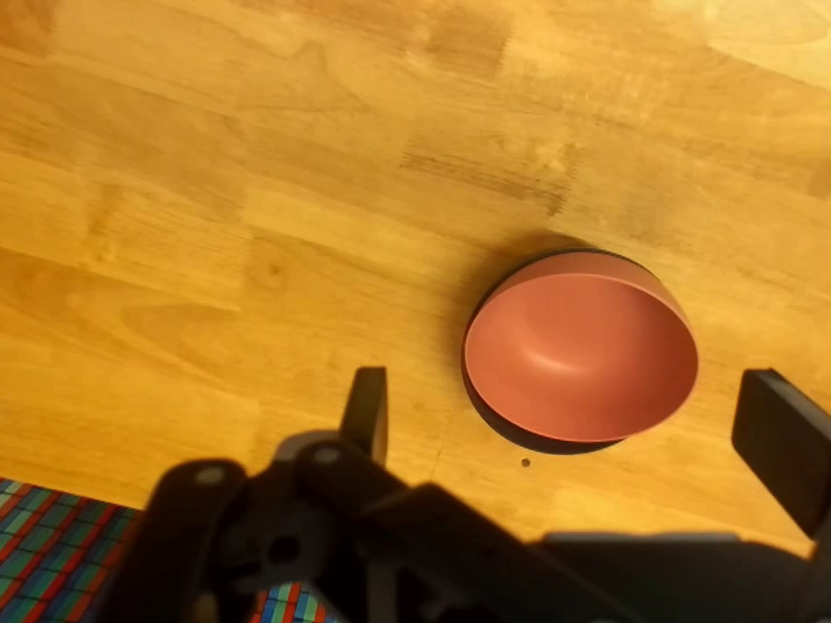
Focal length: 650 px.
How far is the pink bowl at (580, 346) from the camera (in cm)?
51.3
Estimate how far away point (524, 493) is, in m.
0.628
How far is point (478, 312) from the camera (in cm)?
49.5
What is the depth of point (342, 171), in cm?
52.7
